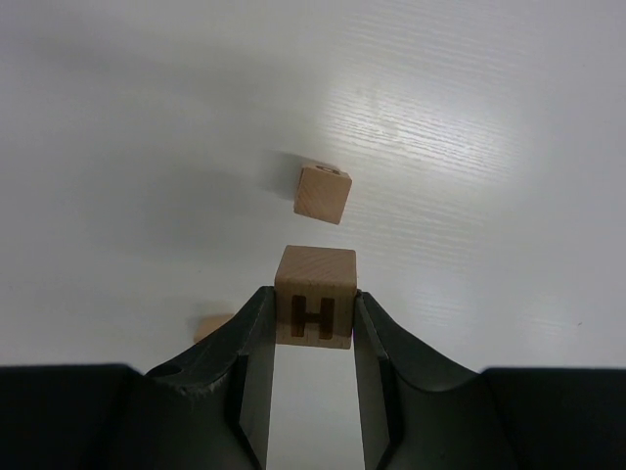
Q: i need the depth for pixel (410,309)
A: It's about 33.0 cm away.
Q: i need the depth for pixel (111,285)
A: It's about 31.4 cm away.
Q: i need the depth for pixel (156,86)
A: It's about 26.8 cm away.
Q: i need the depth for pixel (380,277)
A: It's about 32.0 cm away.
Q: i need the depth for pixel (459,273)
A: It's about 32.1 cm away.
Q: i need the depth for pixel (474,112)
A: It's about 28.0 cm away.
